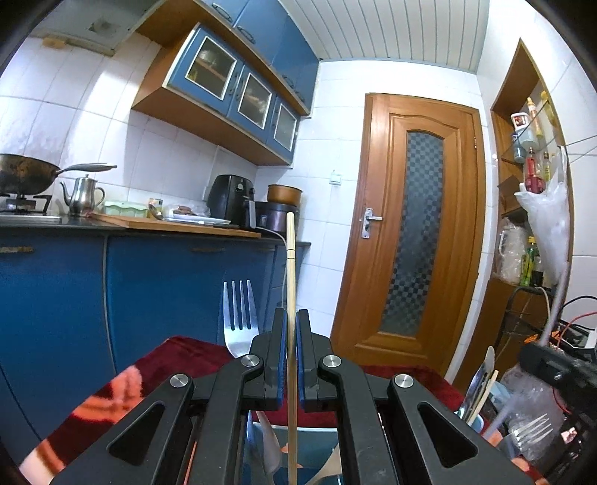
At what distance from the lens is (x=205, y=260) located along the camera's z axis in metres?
0.753

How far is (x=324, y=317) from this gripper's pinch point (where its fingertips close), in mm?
1435

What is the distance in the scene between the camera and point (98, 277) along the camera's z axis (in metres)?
0.410

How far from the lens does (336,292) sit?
1.465m

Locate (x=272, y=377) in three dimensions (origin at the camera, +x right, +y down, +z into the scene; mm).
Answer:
(-8, 44, 74)

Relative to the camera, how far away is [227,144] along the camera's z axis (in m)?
1.260

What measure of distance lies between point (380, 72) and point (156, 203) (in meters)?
1.782

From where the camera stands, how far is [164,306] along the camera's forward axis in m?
0.614

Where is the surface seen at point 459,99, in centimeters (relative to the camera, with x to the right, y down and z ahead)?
(118.7, -111.7, 103.5)

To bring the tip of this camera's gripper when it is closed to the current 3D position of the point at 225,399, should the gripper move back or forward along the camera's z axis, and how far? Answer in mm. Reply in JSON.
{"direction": "back", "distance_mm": 72}

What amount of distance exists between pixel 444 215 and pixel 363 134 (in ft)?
2.397

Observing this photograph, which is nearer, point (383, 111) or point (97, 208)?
point (97, 208)

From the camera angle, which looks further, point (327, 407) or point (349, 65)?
point (349, 65)

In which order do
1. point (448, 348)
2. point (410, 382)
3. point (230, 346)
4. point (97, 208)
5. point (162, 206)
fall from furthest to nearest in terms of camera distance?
1. point (448, 348)
2. point (162, 206)
3. point (97, 208)
4. point (230, 346)
5. point (410, 382)

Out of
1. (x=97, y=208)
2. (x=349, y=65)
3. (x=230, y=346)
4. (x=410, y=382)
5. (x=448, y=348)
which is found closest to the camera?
(x=410, y=382)

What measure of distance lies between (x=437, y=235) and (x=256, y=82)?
4.478ft

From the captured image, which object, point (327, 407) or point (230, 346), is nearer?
point (327, 407)

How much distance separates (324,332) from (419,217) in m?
0.971

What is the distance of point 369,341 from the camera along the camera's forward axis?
1302 millimetres

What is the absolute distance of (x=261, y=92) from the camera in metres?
1.074

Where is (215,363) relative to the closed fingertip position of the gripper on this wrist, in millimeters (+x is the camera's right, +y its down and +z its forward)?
(-131, 145, 208)

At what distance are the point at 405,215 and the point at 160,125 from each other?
4.722ft

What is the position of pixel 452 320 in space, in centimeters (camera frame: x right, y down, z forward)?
(96.9, 39.8, 112.2)

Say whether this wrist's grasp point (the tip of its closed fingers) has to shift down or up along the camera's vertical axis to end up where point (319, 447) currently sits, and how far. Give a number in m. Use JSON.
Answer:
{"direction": "down", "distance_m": 0.098}

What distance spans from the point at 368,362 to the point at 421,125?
61.79 inches

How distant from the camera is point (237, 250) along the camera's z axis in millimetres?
904

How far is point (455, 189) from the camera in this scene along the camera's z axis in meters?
1.104
